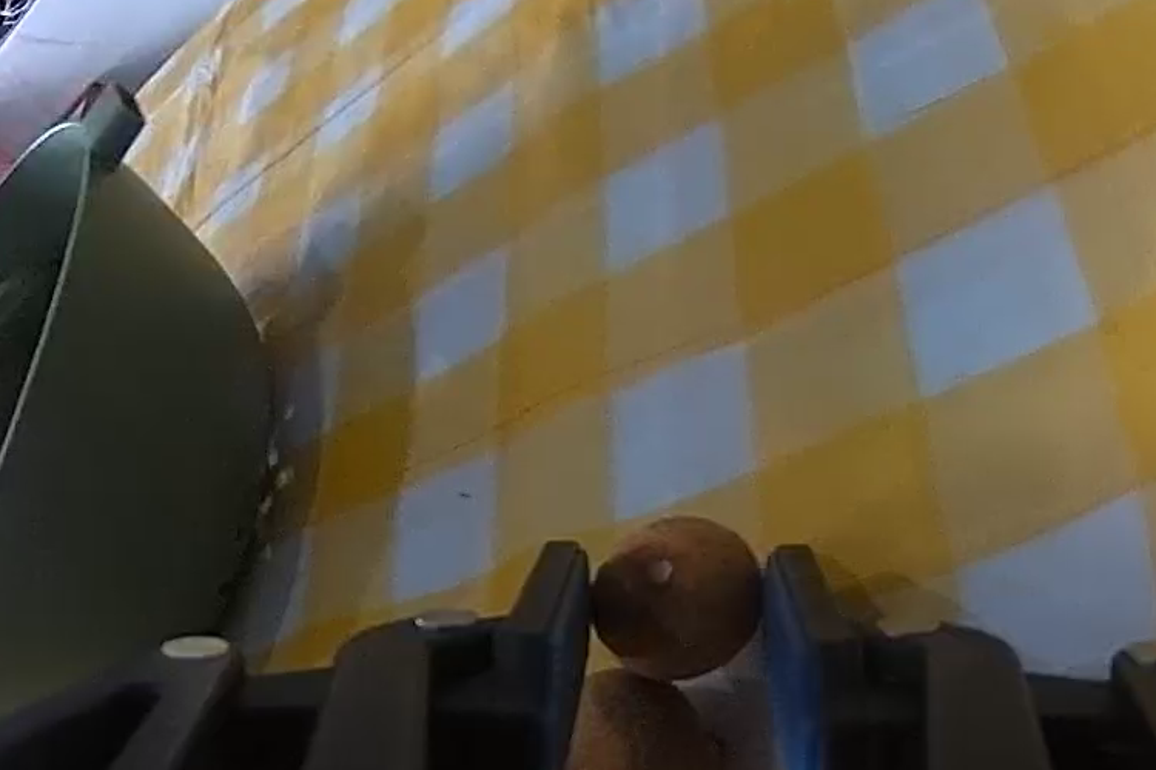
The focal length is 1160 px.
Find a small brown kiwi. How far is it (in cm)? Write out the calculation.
Location: (675, 593)
Opposite edges: (675, 516), (675, 678)
Size in the image = 678 − 516 = 162 px
Actual size ≈ 2.1 cm
Distance from the camera = focal length × actual size ÷ size in the image = 1160 × 2.1 ÷ 162 = 15.0 cm
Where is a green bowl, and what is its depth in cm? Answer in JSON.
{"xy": [119, 510], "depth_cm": 23.5}
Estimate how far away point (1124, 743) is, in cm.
8.6
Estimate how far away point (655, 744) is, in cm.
16.1
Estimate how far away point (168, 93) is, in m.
0.520
